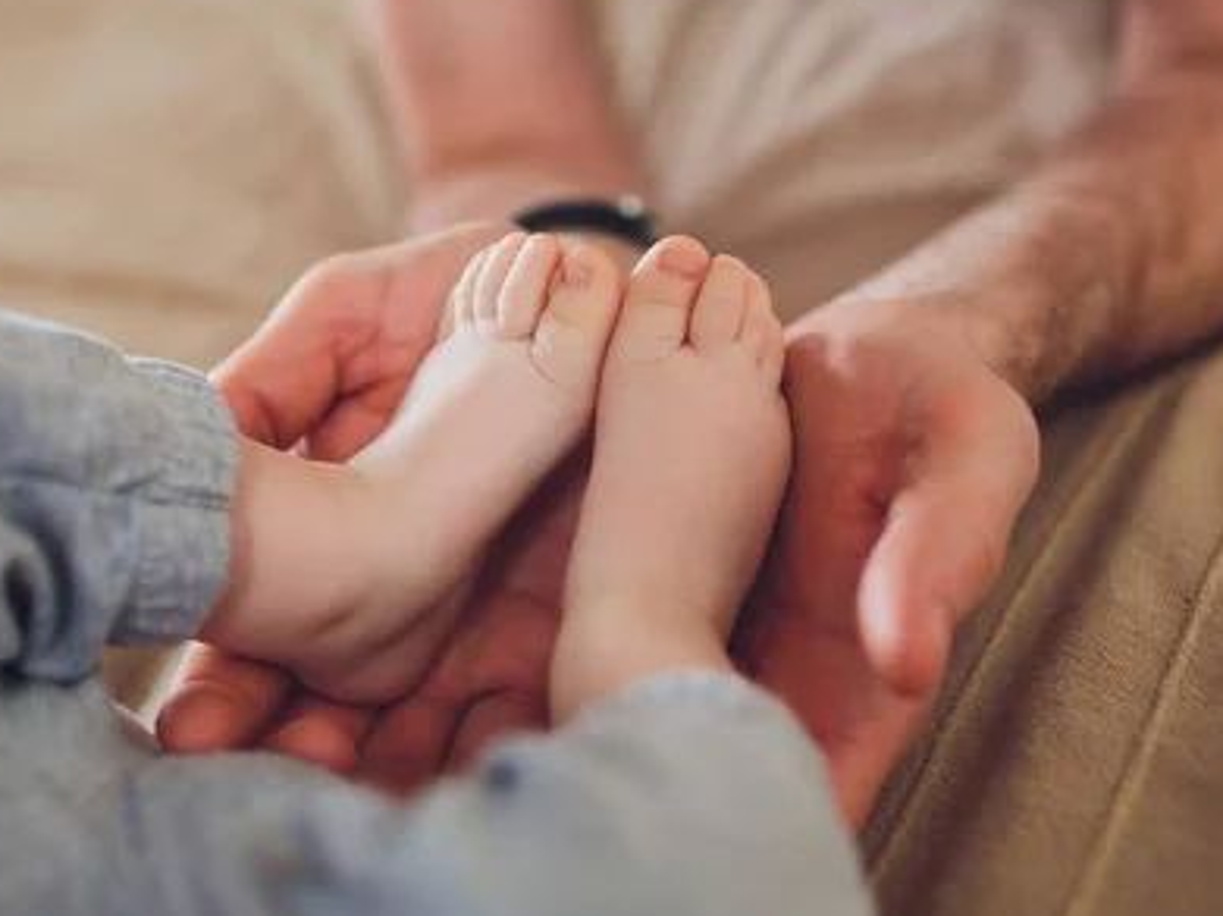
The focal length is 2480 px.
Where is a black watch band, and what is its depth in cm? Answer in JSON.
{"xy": [594, 218], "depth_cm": 75.0}
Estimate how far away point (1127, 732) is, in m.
0.543
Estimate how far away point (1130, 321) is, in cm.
67.5
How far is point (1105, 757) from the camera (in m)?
0.538
